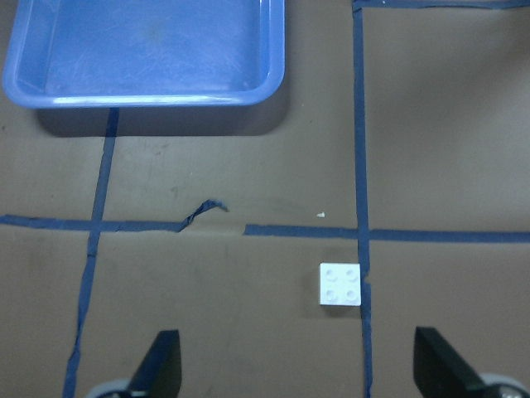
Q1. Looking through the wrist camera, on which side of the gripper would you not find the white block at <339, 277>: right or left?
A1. left

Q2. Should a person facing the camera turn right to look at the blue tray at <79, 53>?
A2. yes

